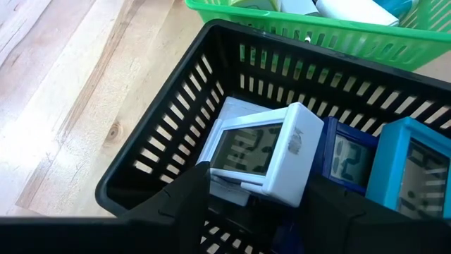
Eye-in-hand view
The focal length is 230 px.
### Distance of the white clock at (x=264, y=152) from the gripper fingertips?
~0.9 in

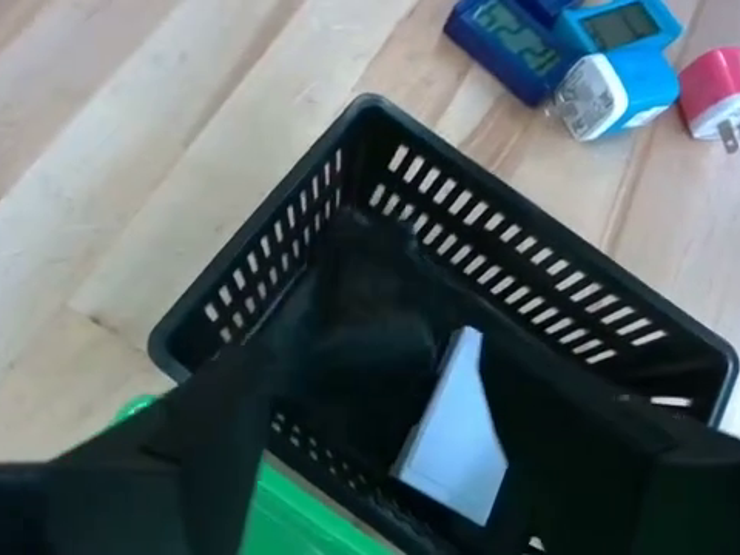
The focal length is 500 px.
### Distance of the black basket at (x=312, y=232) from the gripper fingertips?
~3.7 in

